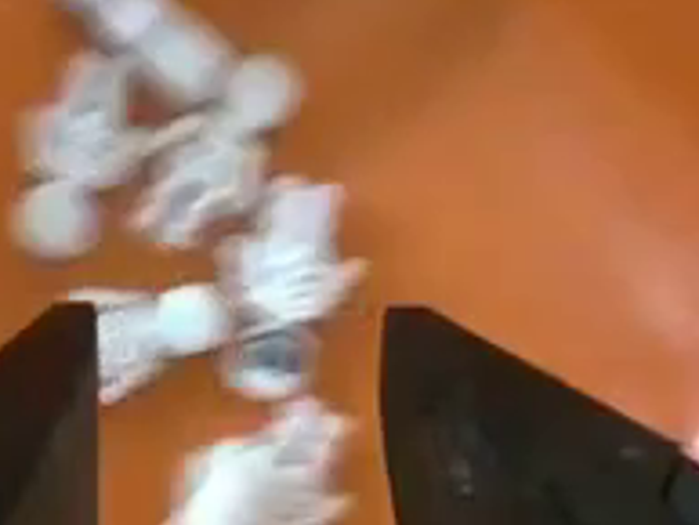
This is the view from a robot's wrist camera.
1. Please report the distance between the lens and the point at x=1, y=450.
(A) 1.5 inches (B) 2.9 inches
(B)
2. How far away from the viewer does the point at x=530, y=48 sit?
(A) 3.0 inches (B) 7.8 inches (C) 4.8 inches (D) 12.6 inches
(B)
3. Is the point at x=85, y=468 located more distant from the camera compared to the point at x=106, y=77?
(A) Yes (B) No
(B)
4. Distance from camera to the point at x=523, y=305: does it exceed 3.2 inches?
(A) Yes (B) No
(A)
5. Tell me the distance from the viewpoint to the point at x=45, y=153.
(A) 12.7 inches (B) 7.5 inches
(B)
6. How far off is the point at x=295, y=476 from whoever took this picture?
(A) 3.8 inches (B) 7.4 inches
(B)
